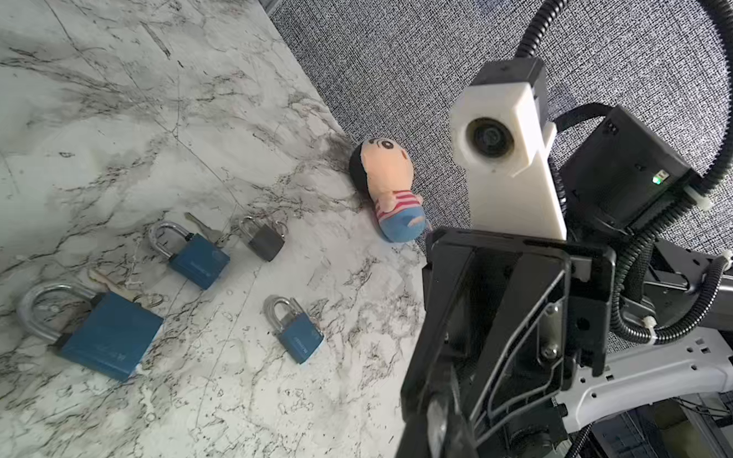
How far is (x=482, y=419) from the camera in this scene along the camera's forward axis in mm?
132

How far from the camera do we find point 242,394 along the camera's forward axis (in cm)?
32.7

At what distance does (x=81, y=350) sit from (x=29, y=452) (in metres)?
0.05

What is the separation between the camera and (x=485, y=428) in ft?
0.45

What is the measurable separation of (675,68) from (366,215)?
55.4cm

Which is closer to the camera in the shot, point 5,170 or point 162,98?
point 5,170

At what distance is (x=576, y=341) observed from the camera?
6.74 inches

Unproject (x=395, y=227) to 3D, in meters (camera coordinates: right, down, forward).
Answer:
(0.053, -0.002, 0.605)

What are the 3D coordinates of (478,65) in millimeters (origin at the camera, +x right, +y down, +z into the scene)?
(208, -281, 652)

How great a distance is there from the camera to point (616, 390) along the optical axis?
37.6 centimetres

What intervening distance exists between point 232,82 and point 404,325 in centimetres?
39.4

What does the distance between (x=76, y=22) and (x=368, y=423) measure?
466 millimetres

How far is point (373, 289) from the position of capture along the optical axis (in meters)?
0.53

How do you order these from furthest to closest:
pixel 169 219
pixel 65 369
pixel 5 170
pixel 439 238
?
pixel 169 219 → pixel 5 170 → pixel 65 369 → pixel 439 238

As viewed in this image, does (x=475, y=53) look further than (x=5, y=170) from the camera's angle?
Yes

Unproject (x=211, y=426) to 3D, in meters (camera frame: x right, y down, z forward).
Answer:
(-0.109, 0.135, 0.299)

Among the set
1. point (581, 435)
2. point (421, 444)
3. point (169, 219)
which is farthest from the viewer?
point (581, 435)

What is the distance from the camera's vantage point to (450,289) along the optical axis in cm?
16.5

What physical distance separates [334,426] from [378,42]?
625mm

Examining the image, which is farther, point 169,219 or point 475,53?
point 475,53

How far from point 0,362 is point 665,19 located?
0.82 meters

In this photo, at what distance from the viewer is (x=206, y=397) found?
1.010 ft

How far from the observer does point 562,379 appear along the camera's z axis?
169 mm
